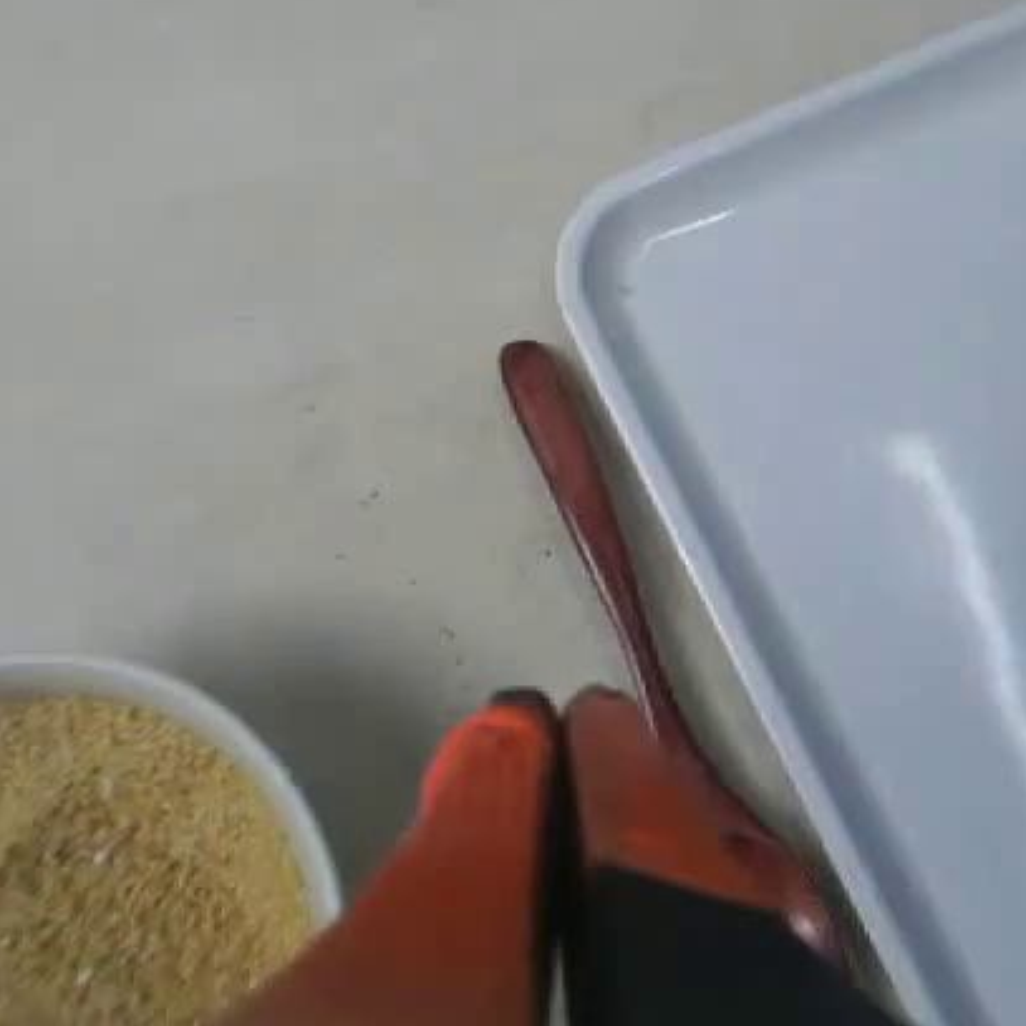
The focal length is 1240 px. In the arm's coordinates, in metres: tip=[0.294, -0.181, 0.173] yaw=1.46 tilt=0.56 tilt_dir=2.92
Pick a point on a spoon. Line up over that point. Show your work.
Spoon: at (581, 505)
Where the gripper would land: (508, 728)
Gap right in the picture ≈ 0.017 m
Gap up in the picture ≈ 0.053 m
Picture right, in the arm's axes = (cos(yaw), sin(yaw)) = (cos(1.46), sin(1.46)) = (0.111, 0.994)
Picture up, in the arm's axes = (-sin(yaw), cos(yaw)) = (-0.994, 0.111)
Move = gap right × picture right + gap up × picture up = 0.017 × (0.111, 0.994) + 0.053 × (-0.994, 0.111) = (-0.051, 0.023) m
Target = tip + move = (0.294, -0.181) + (-0.051, 0.023) = (0.243, -0.158) m
Length of the move = √((-0.051)² + 0.023²) = 0.056 m
Lined up to begin with (within 0.02 m)? 0.056 ≥ 0.02, so no
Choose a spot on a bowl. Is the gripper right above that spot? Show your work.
Bowl: at (28, 870)
Where the gripper would land: (508, 728)
Gap right in the picture ≈ -0.095 m
Gap up in the picture ≈ -0.026 m
Picture right, in the arm's axes = (cos(yaw), sin(yaw)) = (cos(1.46), sin(1.46)) = (0.111, 0.994)
Picture up, in the arm's axes = (-sin(yaw), cos(yaw)) = (-0.994, 0.111)
Move = gap right × picture right + gap up × picture up = -0.095 × (0.111, 0.994) + (-0.026) × (-0.994, 0.111) = (0.015, -0.097) m
Target = tip + move = (0.294, -0.181) + (0.015, -0.097) = (0.309, -0.278) m
Length of the move = √(0.015² + (-0.097)²) = 0.098 m
Lined up (within 0.02 m)? 0.098 ≥ 0.02, so no
